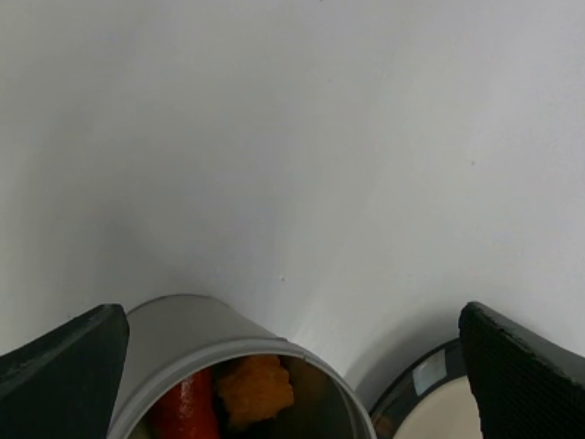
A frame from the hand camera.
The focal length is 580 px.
The side offset from the fingertips to the red sausage @ 183,420 works out to 45 millimeters to the left.
